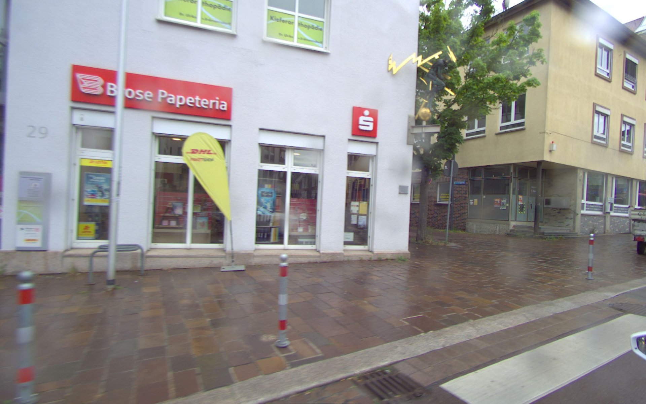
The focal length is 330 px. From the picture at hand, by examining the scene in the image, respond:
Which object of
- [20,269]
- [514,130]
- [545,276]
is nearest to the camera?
[20,269]

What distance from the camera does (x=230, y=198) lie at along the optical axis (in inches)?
282

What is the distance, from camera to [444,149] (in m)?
11.5

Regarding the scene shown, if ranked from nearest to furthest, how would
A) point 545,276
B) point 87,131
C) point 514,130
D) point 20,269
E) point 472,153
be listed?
point 20,269
point 545,276
point 87,131
point 514,130
point 472,153

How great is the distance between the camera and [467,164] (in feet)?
59.3

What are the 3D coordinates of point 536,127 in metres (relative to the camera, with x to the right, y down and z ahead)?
(9.52, -3.35, 14.91)

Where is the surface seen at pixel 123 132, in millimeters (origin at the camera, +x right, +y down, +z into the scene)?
(-3923, -1350, 6444)

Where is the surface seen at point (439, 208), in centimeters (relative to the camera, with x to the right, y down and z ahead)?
(680, 22, 1966)

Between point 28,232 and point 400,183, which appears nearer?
point 28,232

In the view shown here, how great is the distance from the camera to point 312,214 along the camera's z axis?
8.52m

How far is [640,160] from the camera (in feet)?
65.5

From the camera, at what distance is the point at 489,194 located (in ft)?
56.1

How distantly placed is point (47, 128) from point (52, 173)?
31.5 inches

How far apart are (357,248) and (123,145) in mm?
5530

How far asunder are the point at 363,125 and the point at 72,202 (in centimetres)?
630

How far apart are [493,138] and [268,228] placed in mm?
13721

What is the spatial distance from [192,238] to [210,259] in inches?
36.4

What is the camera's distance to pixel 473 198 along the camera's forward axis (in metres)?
17.9

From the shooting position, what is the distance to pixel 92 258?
247 inches

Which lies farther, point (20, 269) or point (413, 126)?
point (413, 126)

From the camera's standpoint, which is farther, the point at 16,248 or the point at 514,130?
the point at 514,130

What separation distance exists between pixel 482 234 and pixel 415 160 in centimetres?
540

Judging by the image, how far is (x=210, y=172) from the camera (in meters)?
6.52
